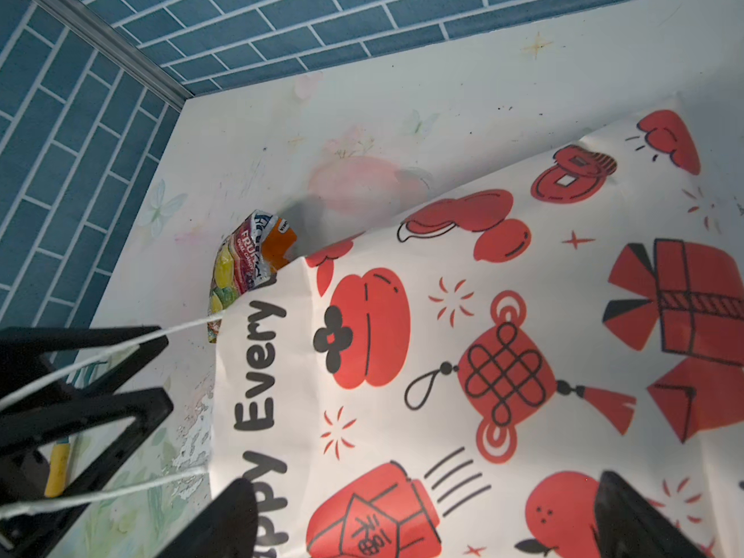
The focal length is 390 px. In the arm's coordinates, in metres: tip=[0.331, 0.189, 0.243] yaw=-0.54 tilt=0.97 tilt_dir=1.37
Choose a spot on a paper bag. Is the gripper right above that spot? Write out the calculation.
Paper bag: pixel (517, 342)
Spot straight below the gripper: (503, 481)
Error right in the picture ≈ 0.013 m
Error up in the picture ≈ 0.056 m
Picture right, in the arm's axes = (cos(yaw), sin(yaw)) = (cos(-0.54), sin(-0.54)) = (0.858, -0.514)
Picture up, in the arm's axes = (-sin(yaw), cos(yaw)) = (0.514, 0.858)
Move = error right * picture right + error up * picture up = 0.013 * (0.858, -0.514) + 0.056 * (0.514, 0.858) = (0.040, 0.041) m
Goal = tip + move = (0.331, 0.189) + (0.040, 0.041) = (0.371, 0.230) m
Distance to move = sqrt(0.040^2 + 0.041^2) = 0.057 m
Lined up (within 0.02 m)? 0.057 >= 0.02, so no
